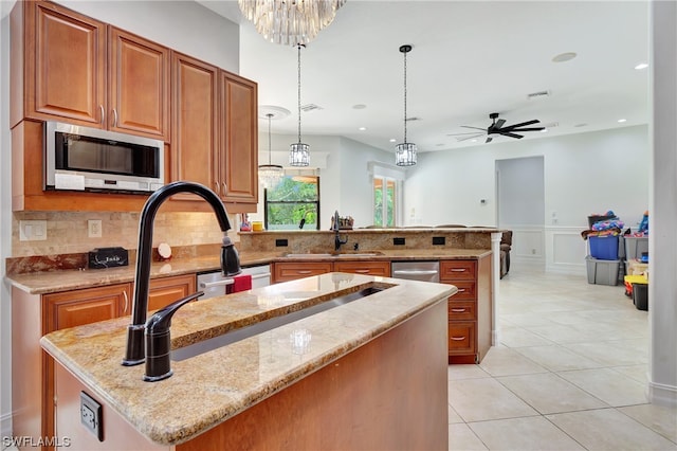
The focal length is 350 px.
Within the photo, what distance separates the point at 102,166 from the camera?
2189 mm

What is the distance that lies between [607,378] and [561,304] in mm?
2463

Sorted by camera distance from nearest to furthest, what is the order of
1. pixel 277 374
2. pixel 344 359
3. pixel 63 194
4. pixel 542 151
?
1. pixel 277 374
2. pixel 344 359
3. pixel 63 194
4. pixel 542 151

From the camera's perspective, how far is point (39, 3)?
6.43 feet

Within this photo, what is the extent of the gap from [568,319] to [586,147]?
185 inches

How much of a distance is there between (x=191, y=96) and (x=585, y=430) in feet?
11.3

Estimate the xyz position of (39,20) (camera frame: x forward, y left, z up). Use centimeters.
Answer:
(195, 166, 113)

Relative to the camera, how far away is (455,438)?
199 centimetres

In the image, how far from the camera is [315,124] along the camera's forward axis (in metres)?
6.34

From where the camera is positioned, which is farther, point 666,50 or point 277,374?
point 666,50

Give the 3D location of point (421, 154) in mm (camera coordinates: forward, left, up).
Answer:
(9328, -2197, 1889)

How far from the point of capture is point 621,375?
2.73 metres

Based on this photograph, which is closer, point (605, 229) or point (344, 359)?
point (344, 359)

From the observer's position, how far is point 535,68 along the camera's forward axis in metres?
4.16

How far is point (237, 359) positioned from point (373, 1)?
9.86 feet

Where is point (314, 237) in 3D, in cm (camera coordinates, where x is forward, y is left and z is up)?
(381, 26, -13)

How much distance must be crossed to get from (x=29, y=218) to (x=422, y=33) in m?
3.45

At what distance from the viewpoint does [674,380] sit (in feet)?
7.47

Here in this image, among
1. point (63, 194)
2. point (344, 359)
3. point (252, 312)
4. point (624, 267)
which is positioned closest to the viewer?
point (344, 359)

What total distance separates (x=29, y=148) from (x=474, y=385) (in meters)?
3.23

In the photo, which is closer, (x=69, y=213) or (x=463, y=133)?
(x=69, y=213)

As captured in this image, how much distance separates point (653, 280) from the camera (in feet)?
7.70

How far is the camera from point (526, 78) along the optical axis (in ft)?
14.6
